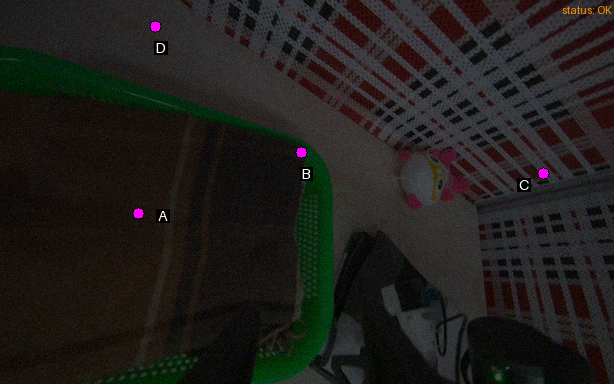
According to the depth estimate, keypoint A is 201 millimeters from the camera.
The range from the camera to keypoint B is 288 millimeters.
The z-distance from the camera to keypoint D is 353 millimeters.
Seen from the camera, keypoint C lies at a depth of 568 millimeters.
